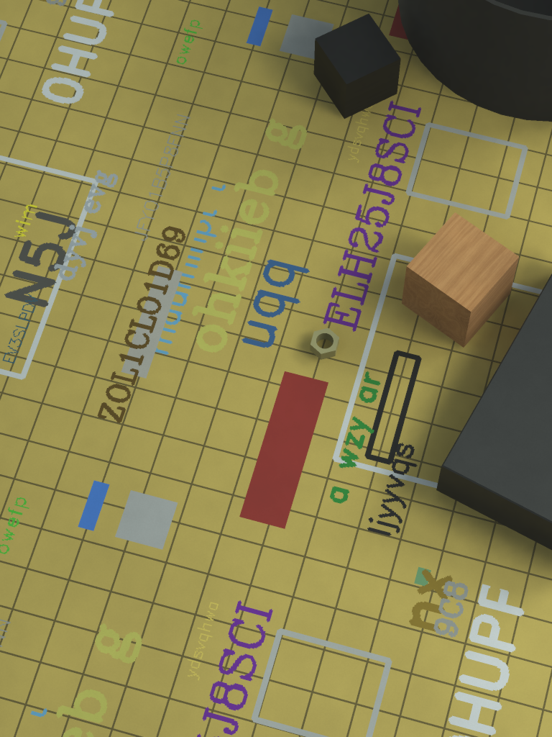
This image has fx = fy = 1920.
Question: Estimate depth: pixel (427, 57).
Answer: 1.27 m

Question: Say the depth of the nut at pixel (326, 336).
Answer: 1.19 m

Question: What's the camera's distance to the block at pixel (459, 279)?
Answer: 1.16 m

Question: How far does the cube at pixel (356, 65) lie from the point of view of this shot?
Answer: 1.23 m

